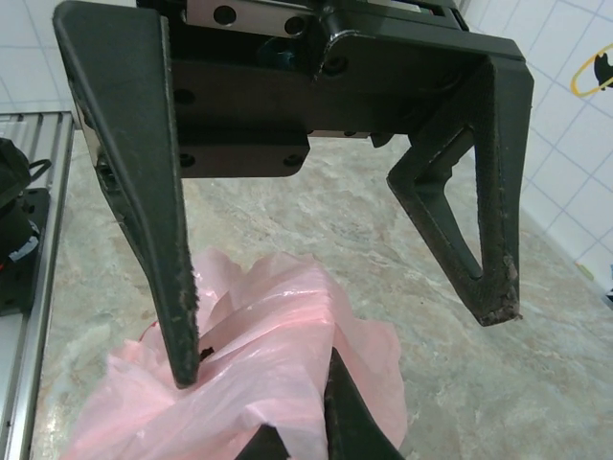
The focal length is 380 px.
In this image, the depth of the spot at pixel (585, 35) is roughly 550 millimeters.
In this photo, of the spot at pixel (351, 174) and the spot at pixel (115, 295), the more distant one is the spot at pixel (351, 174).
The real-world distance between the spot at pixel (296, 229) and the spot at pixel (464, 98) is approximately 429 millimeters.
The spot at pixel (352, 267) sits 510 millimeters from the camera.
